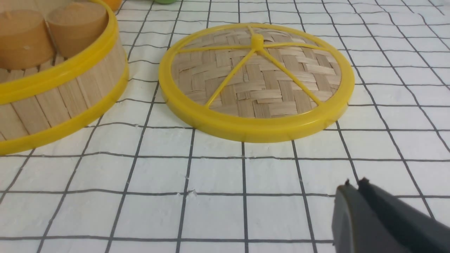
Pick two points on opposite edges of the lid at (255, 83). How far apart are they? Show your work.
Actual size ≈ 21.3 cm
Edge pixels: (159, 83), (354, 83)
Apparent size = 354 - 159 = 195 px
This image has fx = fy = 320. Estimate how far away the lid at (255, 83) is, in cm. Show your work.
Depth = focal length * actual size / apparent size = 320 * 21.3 / 195 = 35.0 cm
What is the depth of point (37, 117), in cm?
29.2
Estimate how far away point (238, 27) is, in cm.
43.4
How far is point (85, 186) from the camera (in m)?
0.278
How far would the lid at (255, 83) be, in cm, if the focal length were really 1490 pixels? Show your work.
Depth = focal length * actual size / apparent size = 1490 * 21.3 / 195 = 162.8 cm
